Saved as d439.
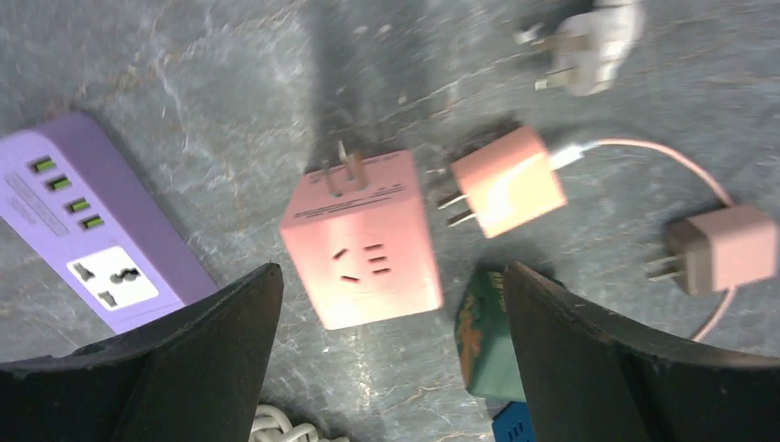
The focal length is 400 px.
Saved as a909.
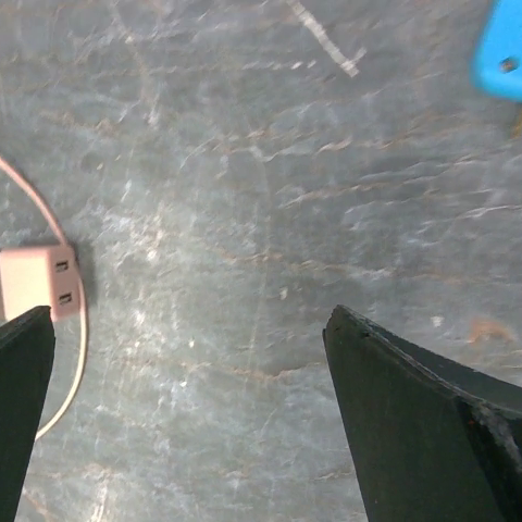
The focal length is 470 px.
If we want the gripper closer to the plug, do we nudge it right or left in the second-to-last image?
right
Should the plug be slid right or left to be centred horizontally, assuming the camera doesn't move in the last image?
right
